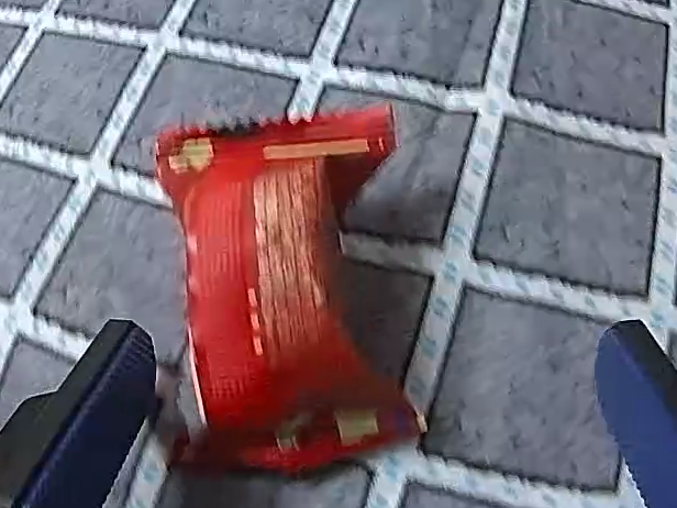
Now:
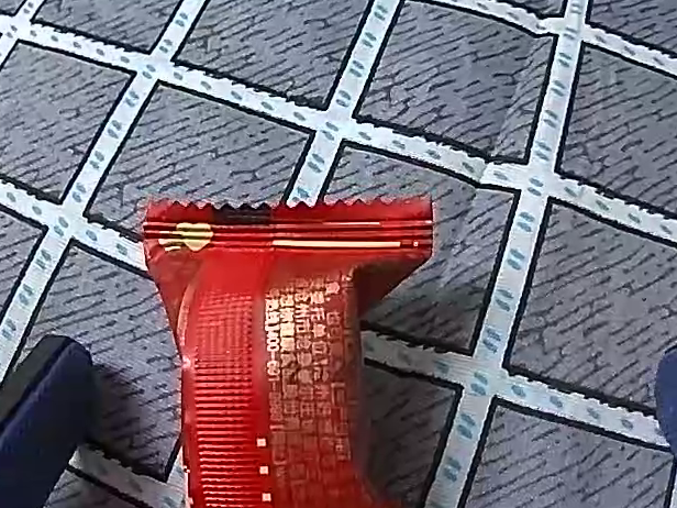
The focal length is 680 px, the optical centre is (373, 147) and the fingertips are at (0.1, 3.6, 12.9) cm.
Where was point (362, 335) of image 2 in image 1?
[343, 232]
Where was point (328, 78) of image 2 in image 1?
[309, 35]
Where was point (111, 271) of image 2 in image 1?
[132, 207]
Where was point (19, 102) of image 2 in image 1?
[47, 80]
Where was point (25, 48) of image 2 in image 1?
[51, 37]
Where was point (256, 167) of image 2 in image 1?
[251, 110]
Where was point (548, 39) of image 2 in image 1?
out of view
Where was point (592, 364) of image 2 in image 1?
[553, 251]
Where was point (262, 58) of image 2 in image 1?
[253, 25]
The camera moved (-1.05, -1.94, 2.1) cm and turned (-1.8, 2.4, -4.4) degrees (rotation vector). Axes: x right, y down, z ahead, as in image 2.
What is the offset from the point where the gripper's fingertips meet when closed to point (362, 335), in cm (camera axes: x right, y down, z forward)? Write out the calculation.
Match in image 1: (343, 232)
Lens distortion: small
Without the rotation = (343, 232) rotated by (1.8, -2.4, 4.4) degrees = (309, 207)
Disparity in y = 207 - 335 = -128 px
Pixels from centre = 207 - 147 = 60 px
Depth = (focal length · move down - pixels from centre · move ahead) / disparity = (680 · (-1.94) - 60 · 2.1) / (-128) = (-1319.2 - 126) / (-128) = -1445.2 / (-128) = 11.3 cm
Right of the camera = (x - centre x) · depth / focal length = (362 - 373) · 11.3 / 680 = -0.2 cm
Down from the camera = (y - centre y) · depth / focal length = (335 - 147) · 11.3 / 680 = 3.1 cm
From the fingertips = (right, down, depth) - fingertips = (-0.2, 3.1, 11.3) - (0.1, 3.6, 12.9) = (-0.3, -0.5, -1.6) cm
Between the fingers? yes
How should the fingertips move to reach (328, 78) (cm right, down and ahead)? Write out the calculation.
Match in image 1: (309, 35)
Lens distortion: small
Without the rotation = (309, 35) rotated by (1.8, -2.4, 4.4) degrees = (289, 7)
Disparity in y = 7 - 78 = -71 px
Pixels from centre = 7 - 147 = -140 px
Depth = (focal length · move down - pixels from centre · move ahead) / disparity = (680 · (-1.94) - (-140) · 2.1) / (-71) = (-1319.2 - (-294)) / (-71) = -1025.2 / (-71) = 14.4 cm
Right of the camera = (x - centre x) · depth / focal length = (328 - 373) · 14.4 / 680 = -1.0 cm
Down from the camera = (y - centre y) · depth / focal length = (78 - 147) · 14.4 / 680 = -1.5 cm
From the fingertips = (right, down, depth) - fingertips = (-1.0, -1.5, 14.4) - (0.1, 3.6, 12.9) = (-1.1, -5.1, 1.5) cm
Between the fingers? no
